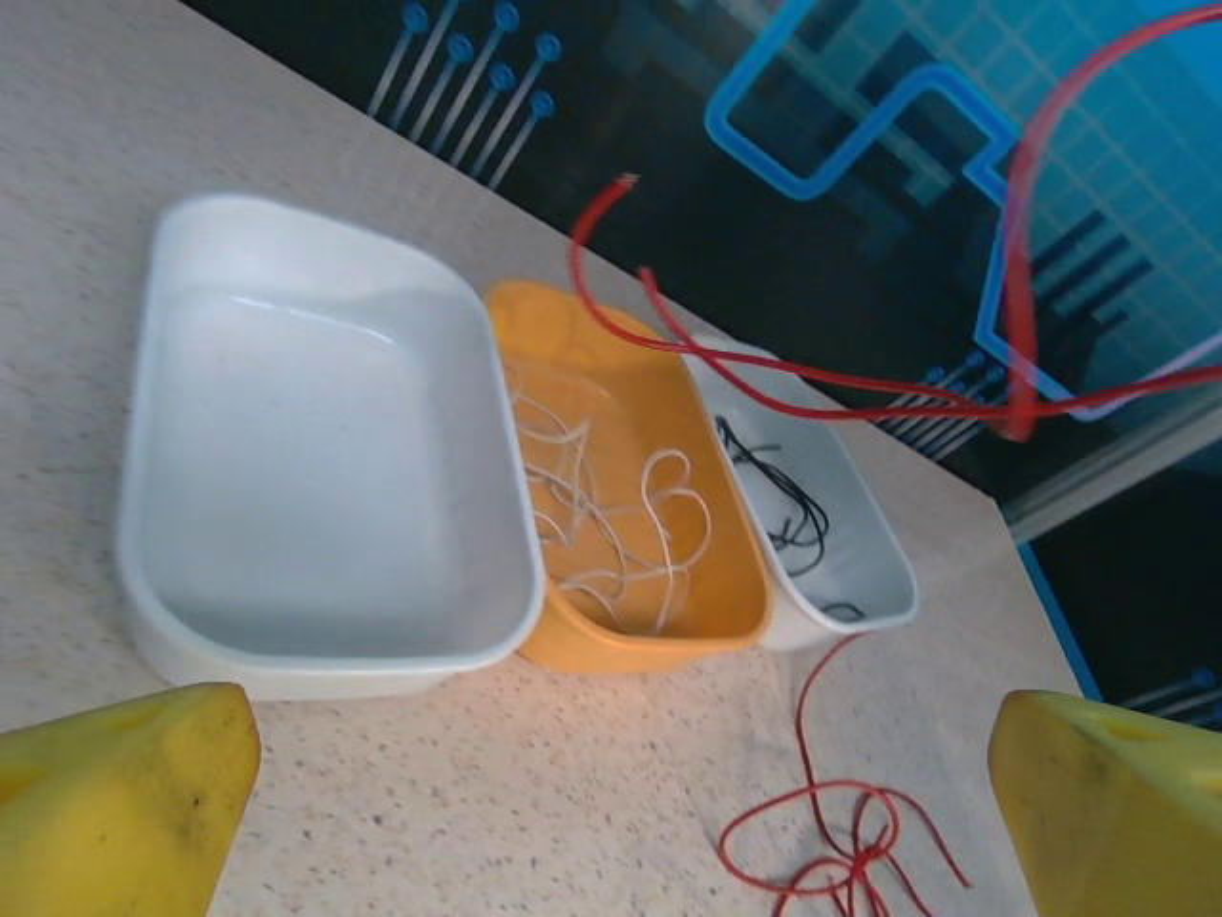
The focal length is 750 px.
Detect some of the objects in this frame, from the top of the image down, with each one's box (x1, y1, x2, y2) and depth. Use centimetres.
1. red wire: [569, 4, 1222, 441], 62.5 cm
2. white plastic tray: [116, 195, 544, 699], 36.6 cm
3. orange plastic tray: [485, 281, 771, 672], 53.8 cm
4. white plastic tray: [685, 357, 918, 651], 56.8 cm
5. white wire: [506, 365, 712, 634], 44.7 cm
6. black wire: [714, 415, 831, 579], 60.5 cm
7. red wire: [718, 634, 972, 917], 42.5 cm

